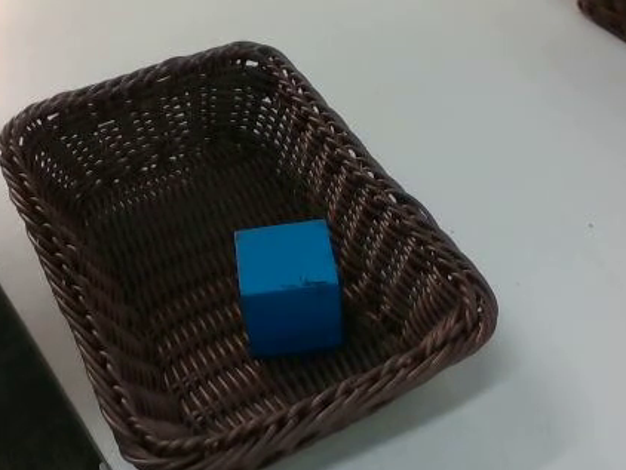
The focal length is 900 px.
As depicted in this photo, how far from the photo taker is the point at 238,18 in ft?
2.449

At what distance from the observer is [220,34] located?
2.395 ft

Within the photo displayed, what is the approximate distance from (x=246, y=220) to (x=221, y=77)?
0.103 m

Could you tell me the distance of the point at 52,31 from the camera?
0.746 metres

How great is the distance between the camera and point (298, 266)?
45.8 cm

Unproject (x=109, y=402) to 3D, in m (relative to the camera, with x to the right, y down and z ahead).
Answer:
(-0.093, 0.077, 0.405)

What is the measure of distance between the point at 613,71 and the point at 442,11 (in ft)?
0.472

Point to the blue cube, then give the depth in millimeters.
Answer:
(288, 286), 448 millimeters

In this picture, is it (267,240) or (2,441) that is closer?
(267,240)

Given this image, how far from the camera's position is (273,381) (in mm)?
472

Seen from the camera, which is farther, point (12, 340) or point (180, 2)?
point (12, 340)

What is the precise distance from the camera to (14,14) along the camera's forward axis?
76.8cm

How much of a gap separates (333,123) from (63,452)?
997 mm

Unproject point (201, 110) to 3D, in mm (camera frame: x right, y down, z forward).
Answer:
(-75, -83, 606)

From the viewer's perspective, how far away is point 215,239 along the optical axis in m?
0.553

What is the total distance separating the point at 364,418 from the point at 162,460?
0.116 meters

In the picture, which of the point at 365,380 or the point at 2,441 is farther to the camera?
the point at 2,441

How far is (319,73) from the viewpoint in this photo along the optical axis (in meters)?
0.685
